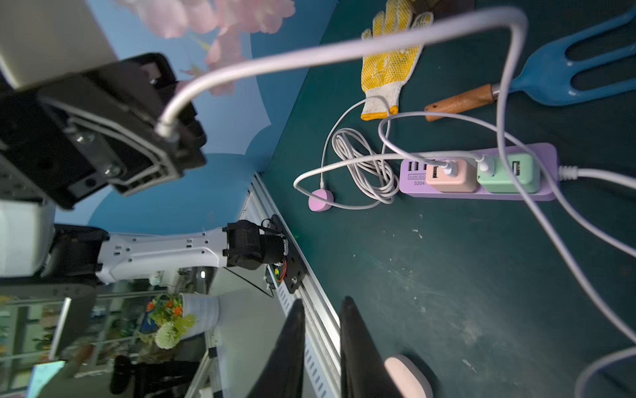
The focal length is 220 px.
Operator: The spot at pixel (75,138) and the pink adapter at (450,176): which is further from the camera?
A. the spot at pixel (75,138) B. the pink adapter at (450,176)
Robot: B
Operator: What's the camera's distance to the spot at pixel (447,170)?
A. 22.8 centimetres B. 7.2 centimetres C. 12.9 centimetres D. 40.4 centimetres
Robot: A
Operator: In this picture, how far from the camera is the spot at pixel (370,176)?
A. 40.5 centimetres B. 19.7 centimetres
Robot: A
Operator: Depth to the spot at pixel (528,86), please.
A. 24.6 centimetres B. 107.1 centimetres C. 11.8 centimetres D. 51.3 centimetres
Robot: A
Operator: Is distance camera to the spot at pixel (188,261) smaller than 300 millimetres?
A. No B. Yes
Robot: A
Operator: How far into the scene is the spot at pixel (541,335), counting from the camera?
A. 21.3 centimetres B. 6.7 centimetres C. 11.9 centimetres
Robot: A
